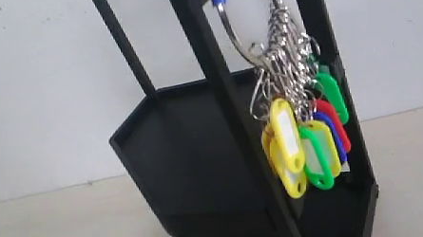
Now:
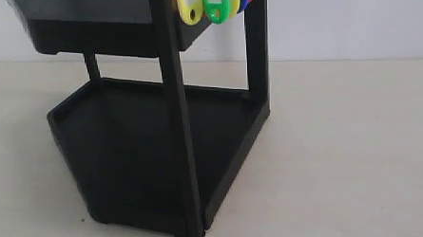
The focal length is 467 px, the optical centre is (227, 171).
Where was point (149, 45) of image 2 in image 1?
[266, 222]
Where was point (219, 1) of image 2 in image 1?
[320, 172]
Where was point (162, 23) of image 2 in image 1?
[275, 209]
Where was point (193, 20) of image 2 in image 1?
[300, 192]
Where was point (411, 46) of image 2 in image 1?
out of view
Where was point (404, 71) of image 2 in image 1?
out of view
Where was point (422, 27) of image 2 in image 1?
out of view
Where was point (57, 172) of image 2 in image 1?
out of view
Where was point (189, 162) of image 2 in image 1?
out of view
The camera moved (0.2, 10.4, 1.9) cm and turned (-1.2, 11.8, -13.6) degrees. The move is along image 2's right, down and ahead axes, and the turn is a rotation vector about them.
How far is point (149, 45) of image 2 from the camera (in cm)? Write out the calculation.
In image 1: (266, 222)
Lens distortion: small
Without the rotation = (266, 222) rotated by (1.2, -11.8, 13.6) degrees = (158, 209)
Parallax in y = 209 - 45 = 164 px
Pixels from centre = 209 - 171 = 38 px
Depth = (focal length * move down - pixels from centre * move ahead) / parallax = (467 * 10.4 - 38 * 1.9) / 164 = (4856.8 - 72.2) / 164 = 4784.6 / 164 = 29.2 cm
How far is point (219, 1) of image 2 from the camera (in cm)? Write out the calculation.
In image 1: (320, 172)
Lens distortion: small
Without the rotation = (320, 172) rotated by (1.2, -11.8, 13.6) degrees = (222, 173)
Parallax in y = 173 - 1 = 172 px
Pixels from centre = 173 - 171 = 2 px
Depth = (focal length * move down - pixels from centre * move ahead) / parallax = (467 * 10.4 - 2 * 1.9) / 172 = (4856.8 - 3.8) / 172 = 4853 / 172 = 28.2 cm
